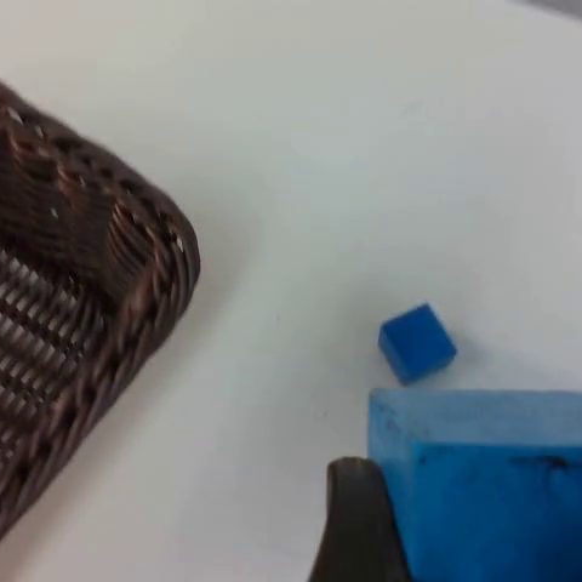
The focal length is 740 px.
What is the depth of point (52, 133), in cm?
32.8
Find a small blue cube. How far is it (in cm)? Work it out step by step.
Pixel: (417, 342)
Edge pixels: (400, 316), (433, 375)
Span in pixels = √((433 - 400)² + (375 - 316)²) = 68 px
Actual span ≈ 3.6 cm
Depth = focal length · actual span / span in pixels = 740 · 3.6 / 68 = 39.2 cm
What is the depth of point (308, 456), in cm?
38.6
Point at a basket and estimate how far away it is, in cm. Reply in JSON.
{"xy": [10, 303], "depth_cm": 41.2}
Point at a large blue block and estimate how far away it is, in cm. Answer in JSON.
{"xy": [507, 485], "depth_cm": 8.6}
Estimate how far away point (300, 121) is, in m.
0.47
